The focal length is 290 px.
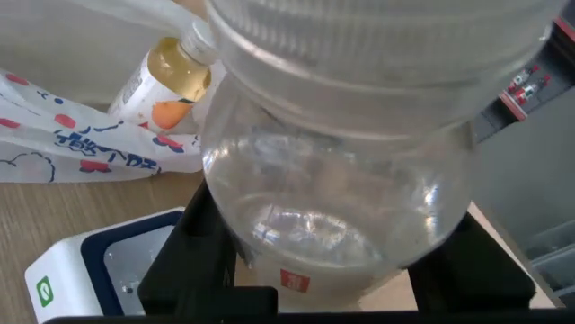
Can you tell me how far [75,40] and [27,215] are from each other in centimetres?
20.5

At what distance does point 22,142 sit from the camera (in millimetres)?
237

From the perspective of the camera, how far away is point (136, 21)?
0.348m

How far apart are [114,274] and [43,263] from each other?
4.5 cm

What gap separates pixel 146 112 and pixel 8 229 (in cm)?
14.2

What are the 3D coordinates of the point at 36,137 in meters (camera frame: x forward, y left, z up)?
(0.235, 0.203, 0.018)

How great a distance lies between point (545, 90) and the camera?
171.5 centimetres

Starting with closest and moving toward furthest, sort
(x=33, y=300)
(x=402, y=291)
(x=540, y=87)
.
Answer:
(x=33, y=300) → (x=402, y=291) → (x=540, y=87)

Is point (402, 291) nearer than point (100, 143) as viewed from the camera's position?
No

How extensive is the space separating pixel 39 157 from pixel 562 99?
7.779 ft

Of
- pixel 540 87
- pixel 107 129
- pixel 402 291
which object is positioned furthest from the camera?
pixel 540 87

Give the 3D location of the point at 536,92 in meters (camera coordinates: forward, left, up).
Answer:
(1.730, -1.487, 0.399)

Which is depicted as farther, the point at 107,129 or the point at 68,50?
the point at 68,50

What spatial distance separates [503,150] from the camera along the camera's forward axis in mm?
1870

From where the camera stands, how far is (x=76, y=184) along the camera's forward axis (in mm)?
280

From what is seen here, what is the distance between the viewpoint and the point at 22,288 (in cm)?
21.0

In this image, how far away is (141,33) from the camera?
0.360 metres

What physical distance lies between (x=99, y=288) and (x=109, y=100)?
0.832 feet

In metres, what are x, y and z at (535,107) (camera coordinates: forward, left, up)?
(1.754, -1.503, 0.312)

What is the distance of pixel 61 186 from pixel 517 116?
86.10 inches

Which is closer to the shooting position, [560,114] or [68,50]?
[68,50]

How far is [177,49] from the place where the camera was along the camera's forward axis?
0.889 feet

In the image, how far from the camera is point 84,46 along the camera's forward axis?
0.339m
